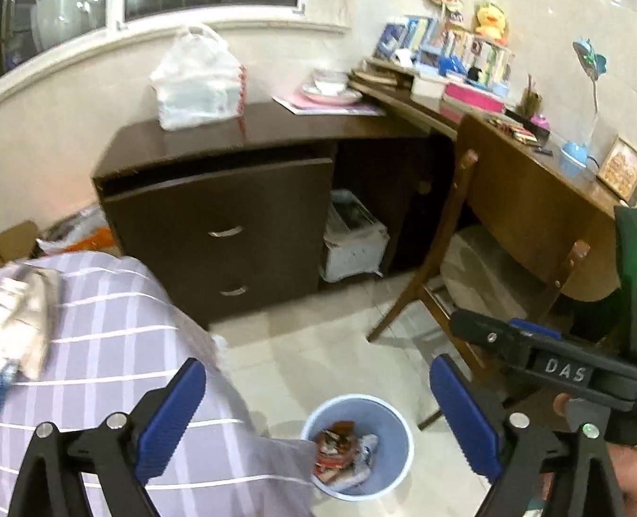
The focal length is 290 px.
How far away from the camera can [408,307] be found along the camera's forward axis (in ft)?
3.689

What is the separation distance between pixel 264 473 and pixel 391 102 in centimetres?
88.8

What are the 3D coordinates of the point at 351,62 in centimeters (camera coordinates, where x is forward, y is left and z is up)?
(91.5, -12.3, 74.6)

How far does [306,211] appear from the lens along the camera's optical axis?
77.3 centimetres

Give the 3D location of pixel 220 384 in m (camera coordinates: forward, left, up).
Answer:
(0.175, 0.066, -0.084)

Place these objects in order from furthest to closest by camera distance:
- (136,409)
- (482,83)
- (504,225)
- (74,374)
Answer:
(482,83) → (504,225) → (74,374) → (136,409)

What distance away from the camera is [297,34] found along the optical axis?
2.551 ft

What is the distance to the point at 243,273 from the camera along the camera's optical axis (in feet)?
2.791

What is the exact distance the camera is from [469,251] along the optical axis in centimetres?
74.7

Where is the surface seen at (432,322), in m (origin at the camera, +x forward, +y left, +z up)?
(1.084, -0.458, -0.251)

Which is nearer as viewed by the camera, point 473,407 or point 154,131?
point 473,407

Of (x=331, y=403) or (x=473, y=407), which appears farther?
(x=331, y=403)

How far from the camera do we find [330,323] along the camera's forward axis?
1.034 meters

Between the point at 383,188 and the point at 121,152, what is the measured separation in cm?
86.8

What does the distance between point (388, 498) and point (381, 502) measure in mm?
23

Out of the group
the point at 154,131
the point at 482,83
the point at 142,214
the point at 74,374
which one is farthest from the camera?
the point at 482,83

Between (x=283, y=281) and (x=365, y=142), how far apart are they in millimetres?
505

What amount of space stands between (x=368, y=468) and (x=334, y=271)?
0.678 m

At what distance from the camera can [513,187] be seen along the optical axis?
404 millimetres

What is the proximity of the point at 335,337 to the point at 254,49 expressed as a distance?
40.92 inches

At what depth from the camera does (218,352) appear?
0.528 m

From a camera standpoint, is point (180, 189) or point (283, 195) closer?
point (180, 189)

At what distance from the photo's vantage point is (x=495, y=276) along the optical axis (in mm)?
686
